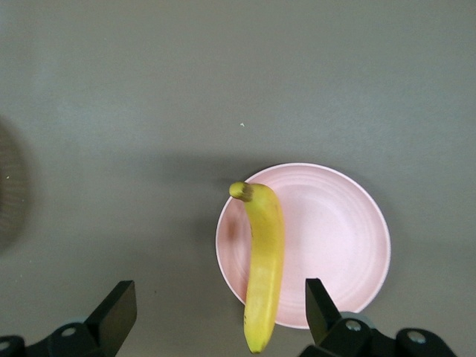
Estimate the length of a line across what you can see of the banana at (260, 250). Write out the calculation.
True span ≈ 17.0 cm
Edge pixels: (254, 183), (270, 338)
Apparent span = √((270 − 254)² + (338 − 183)²) = 156 px
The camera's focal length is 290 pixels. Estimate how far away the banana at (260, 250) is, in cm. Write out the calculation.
Distance from the camera = focal length × true span / apparent span = 290 × 17.0 / 156 = 31.6 cm
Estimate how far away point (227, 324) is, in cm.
38.7
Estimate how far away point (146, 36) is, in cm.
36.9
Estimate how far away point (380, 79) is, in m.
0.317
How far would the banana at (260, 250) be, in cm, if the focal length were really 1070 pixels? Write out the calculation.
Distance from the camera = focal length × true span / apparent span = 1070 × 17.0 / 156 = 116.6 cm
